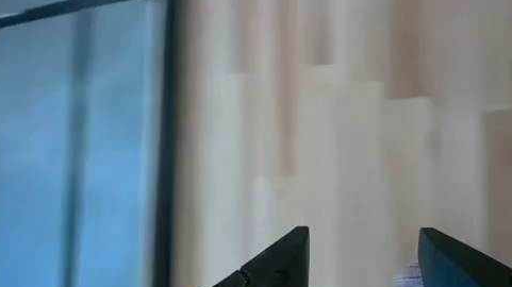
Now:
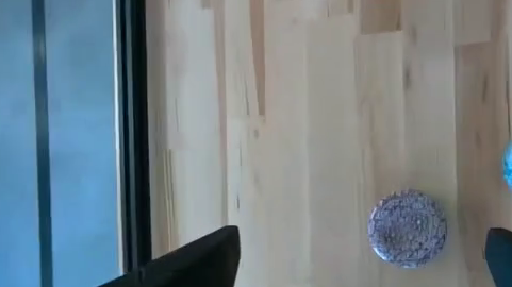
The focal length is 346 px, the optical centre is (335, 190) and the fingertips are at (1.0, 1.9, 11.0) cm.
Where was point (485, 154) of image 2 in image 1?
out of view
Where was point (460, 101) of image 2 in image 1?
[486, 166]
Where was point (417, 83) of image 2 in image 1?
[442, 146]
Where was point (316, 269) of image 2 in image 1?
out of view
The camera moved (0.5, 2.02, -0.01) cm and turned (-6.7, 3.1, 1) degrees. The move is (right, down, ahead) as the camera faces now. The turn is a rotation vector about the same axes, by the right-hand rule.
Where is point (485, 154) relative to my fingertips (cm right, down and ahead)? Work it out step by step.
Same point in image 1: out of view, so can't triangulate
Depth by eye ≈ 29.8 cm
Right of the camera = (x - centre x) * depth / focal length = (485 - 335) * 29.8 / 346 = 12.9 cm
Down from the camera = (y - centre y) * depth / focal length = (154 - 190) * 29.8 / 346 = -3.1 cm
Offset = (right, down, depth) - fingertips = (12.9, -3.1, 29.8) - (1.0, 1.9, 11.0) = (11.9, -5.0, 18.8) cm
Between the fingers? no
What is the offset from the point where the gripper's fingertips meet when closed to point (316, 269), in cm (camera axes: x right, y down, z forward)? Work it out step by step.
Same point in image 1: out of view, so can't triangulate
Depth by eye ≈ 33.7 cm
Right of the camera = (x - centre x) * depth / focal length = (316 - 335) * 33.7 / 346 = -1.9 cm
Down from the camera = (y - centre y) * depth / focal length = (269 - 190) * 33.7 / 346 = 7.7 cm
Offset = (right, down, depth) - fingertips = (-1.9, 7.7, 33.7) - (1.0, 1.9, 11.0) = (-2.9, 5.8, 22.7) cm
Between the fingers? no
